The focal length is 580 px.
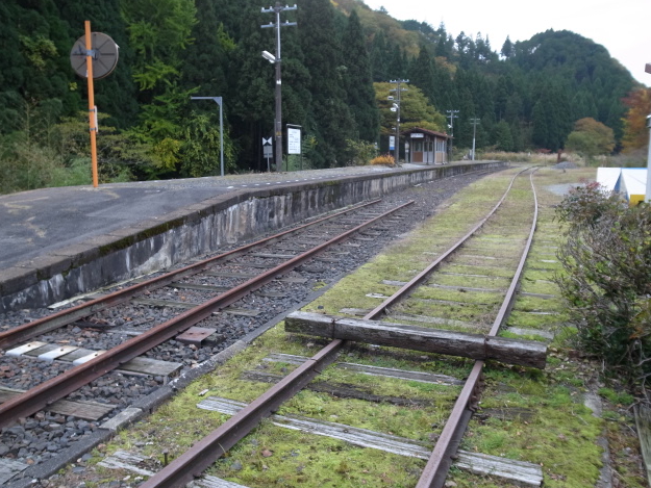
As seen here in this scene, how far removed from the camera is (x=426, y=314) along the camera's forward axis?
632 cm

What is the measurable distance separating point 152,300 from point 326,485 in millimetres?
4176

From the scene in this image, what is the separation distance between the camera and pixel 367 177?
2001cm

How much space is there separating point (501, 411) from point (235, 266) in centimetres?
546

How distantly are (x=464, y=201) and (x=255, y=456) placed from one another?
18.1 m

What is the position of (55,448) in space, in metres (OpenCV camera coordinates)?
(-1.62, 1.23, 3.52)

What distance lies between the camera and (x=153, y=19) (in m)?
37.4

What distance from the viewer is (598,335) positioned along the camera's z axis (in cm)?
491

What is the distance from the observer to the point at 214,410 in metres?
4.03

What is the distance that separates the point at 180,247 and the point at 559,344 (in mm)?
5997

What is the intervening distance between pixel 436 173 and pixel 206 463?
108 ft

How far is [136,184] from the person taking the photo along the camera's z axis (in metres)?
13.7

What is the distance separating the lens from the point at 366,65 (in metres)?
49.7

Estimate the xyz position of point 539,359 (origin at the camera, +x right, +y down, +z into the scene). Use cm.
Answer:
(167, 91, 457)

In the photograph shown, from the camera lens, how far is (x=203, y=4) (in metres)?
38.8

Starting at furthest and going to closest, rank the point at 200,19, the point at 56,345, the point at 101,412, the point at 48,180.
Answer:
the point at 200,19 → the point at 48,180 → the point at 56,345 → the point at 101,412

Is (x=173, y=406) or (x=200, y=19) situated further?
(x=200, y=19)

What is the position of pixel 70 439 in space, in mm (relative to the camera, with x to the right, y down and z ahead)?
(-1587, 1218, 3634)

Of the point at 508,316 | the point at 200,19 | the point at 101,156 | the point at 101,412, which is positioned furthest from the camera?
the point at 200,19

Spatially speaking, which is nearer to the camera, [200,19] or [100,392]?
[100,392]

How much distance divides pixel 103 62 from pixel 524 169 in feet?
163

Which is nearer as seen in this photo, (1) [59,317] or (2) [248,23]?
(1) [59,317]

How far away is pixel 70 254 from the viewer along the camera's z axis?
705 cm
